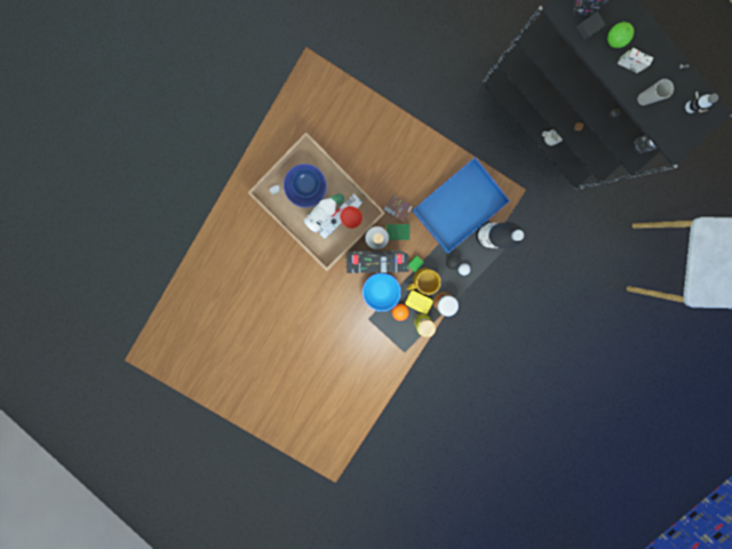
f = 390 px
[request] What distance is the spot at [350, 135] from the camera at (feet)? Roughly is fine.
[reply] approximately 5 feet
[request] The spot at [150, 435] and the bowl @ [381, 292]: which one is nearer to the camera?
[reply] the bowl @ [381, 292]
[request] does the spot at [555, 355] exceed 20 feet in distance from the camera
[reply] no
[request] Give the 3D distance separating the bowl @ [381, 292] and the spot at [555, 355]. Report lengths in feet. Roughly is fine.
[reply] approximately 5 feet
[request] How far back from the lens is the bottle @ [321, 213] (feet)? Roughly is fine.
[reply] approximately 5 feet
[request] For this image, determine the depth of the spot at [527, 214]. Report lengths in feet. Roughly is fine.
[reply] approximately 8 feet
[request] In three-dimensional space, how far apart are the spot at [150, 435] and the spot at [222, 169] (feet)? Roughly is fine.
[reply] approximately 6 feet
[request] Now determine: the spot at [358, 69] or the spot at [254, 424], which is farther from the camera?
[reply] the spot at [358, 69]
